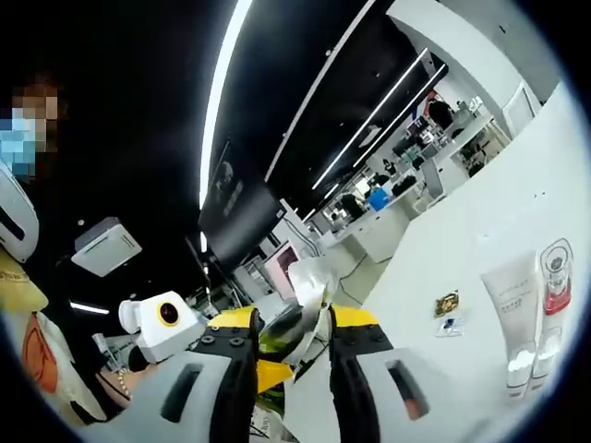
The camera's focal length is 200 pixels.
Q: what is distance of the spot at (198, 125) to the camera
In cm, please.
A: Roughly 187.1 cm.
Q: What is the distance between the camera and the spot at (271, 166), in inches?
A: Roughly 147.0 in.
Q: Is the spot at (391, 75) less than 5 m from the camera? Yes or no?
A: Yes.
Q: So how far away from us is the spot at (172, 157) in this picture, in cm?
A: Roughly 197.3 cm.
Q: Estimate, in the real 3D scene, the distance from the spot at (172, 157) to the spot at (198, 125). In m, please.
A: Roughly 0.517 m.
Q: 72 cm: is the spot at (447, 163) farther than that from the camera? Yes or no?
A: Yes.
